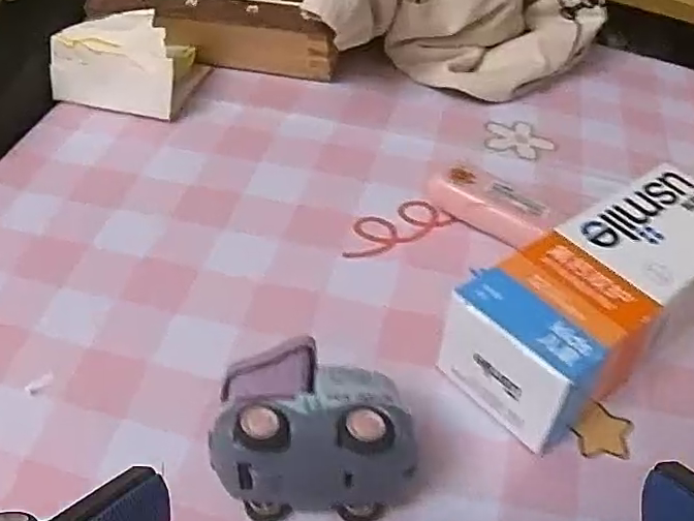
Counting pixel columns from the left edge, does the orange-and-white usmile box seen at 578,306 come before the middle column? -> no
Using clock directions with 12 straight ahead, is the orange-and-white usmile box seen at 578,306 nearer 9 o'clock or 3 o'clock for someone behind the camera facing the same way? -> 3 o'clock
